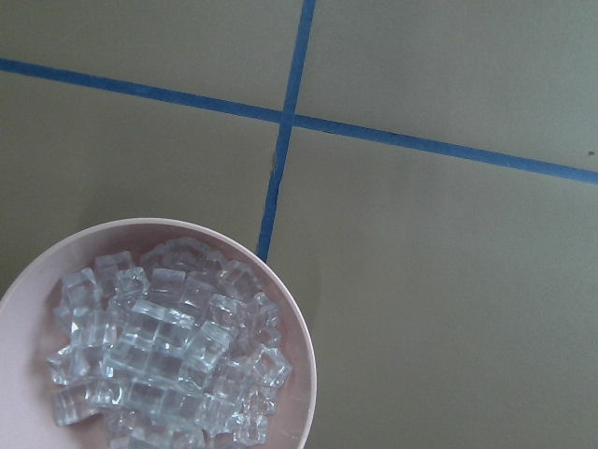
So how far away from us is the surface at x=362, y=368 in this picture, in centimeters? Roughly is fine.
~36 cm
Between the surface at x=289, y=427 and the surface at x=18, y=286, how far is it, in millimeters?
~191 mm
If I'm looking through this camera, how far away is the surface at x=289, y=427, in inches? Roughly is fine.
~11 in
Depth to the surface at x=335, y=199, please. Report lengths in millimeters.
~363 mm
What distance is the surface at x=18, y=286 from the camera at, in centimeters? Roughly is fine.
~26 cm
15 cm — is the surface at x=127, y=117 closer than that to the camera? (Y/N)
N
